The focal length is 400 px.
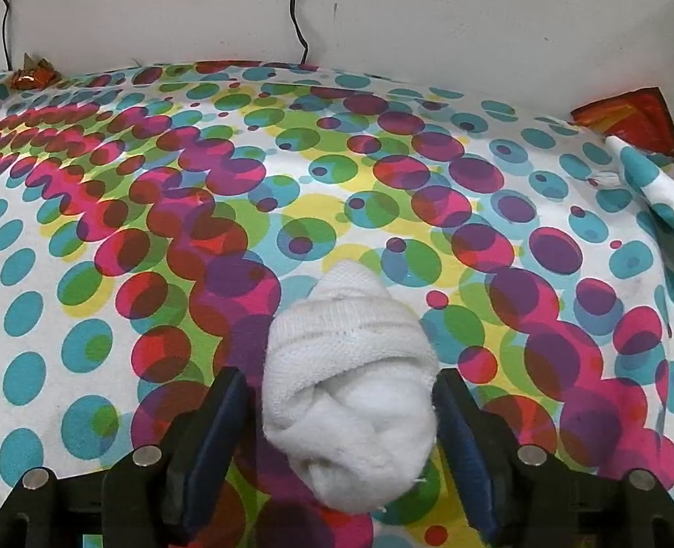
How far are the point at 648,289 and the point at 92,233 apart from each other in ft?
0.840

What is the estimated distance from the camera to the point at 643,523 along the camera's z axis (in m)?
0.047

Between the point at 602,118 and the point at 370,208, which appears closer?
the point at 370,208

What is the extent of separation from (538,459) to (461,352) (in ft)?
0.211

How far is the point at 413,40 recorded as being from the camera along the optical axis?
0.795ft

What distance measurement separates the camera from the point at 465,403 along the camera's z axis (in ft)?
0.295

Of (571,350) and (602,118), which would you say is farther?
(602,118)

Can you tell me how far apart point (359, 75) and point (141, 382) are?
9.70 inches

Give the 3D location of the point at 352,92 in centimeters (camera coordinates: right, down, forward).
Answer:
(1.0, -12.1, 24.9)

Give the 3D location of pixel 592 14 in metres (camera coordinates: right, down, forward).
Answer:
(0.169, -0.172, 0.184)

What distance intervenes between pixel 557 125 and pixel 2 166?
406 millimetres

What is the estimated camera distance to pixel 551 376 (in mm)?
126

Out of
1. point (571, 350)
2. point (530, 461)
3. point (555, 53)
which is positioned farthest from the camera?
point (555, 53)

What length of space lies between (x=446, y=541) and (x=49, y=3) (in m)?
0.495

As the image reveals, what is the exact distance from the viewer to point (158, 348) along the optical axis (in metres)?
0.134

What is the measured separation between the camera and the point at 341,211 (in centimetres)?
17.8

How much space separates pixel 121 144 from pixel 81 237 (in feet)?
0.259

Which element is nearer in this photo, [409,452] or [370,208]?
[409,452]

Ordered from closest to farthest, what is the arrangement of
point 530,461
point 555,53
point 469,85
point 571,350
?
1. point 530,461
2. point 571,350
3. point 555,53
4. point 469,85

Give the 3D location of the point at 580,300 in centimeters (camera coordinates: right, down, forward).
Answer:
(10.2, 1.1, 14.6)

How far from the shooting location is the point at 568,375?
12.6 cm

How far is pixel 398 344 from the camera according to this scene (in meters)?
0.098

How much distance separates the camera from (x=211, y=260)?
16.0cm
